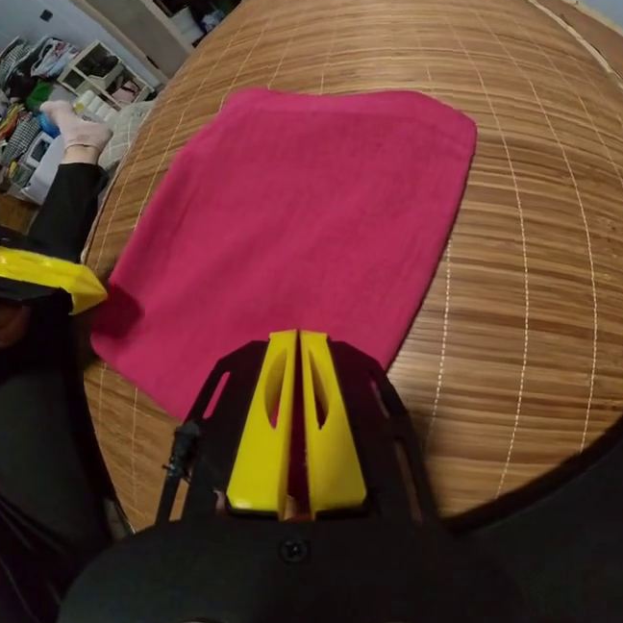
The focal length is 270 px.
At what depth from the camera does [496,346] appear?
17.7cm

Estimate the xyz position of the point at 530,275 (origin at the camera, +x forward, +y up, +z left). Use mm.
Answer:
(180, 35, -179)

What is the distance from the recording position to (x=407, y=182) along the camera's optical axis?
214 millimetres

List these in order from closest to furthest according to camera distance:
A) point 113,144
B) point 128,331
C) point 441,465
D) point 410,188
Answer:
point 441,465 < point 410,188 < point 128,331 < point 113,144

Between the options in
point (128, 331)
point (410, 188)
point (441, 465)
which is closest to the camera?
point (441, 465)

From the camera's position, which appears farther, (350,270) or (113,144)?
(113,144)

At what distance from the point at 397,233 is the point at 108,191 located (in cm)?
50.1

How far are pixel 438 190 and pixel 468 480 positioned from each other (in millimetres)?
235

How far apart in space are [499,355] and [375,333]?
0.326ft

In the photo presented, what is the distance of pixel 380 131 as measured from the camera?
0.228 m

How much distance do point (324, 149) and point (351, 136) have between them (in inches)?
1.18

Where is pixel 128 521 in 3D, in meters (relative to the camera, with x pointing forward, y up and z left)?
(0.240, -0.282, 0.253)

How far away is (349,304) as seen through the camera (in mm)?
210

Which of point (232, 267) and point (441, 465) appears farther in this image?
point (232, 267)

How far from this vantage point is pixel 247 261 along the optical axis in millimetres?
237

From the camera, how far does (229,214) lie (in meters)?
0.253

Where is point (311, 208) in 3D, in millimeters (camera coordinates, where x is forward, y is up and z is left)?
(235, 93, -1)

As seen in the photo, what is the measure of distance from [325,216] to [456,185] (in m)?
0.120

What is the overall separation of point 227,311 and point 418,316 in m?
0.162

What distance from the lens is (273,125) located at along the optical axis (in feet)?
0.844

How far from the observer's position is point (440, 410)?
179 millimetres

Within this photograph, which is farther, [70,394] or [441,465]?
[70,394]

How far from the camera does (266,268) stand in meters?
0.232
